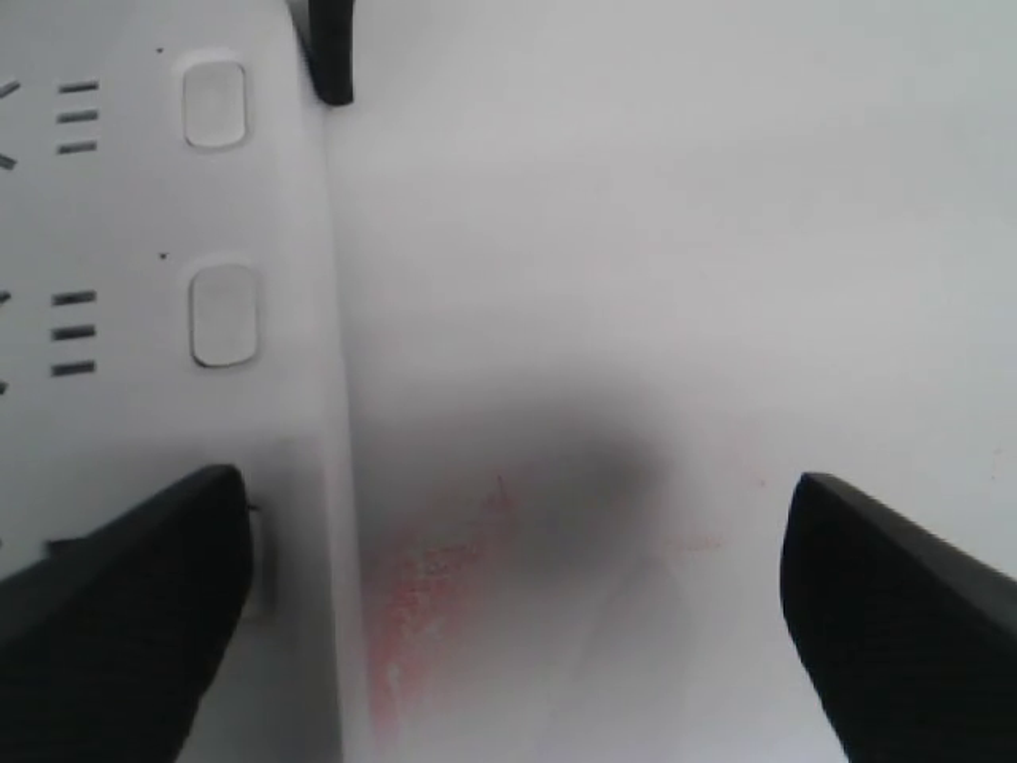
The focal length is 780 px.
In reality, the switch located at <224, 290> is 1.1 centimeters wide.
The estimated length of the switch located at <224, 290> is 1.7 centimeters.
